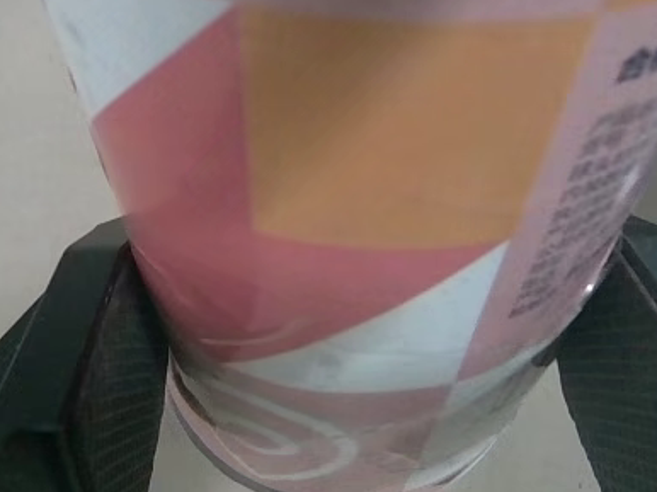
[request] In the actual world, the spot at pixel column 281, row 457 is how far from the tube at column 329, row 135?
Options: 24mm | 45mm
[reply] 45mm
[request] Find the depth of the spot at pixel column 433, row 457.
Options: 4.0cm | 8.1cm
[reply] 8.1cm
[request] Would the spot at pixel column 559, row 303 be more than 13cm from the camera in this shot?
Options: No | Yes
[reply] No
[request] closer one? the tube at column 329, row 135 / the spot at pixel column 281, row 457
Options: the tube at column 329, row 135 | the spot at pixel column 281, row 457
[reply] the tube at column 329, row 135
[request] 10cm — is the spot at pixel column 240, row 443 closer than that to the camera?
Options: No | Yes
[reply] Yes
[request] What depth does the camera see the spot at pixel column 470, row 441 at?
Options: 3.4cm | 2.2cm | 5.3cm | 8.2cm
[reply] 8.2cm
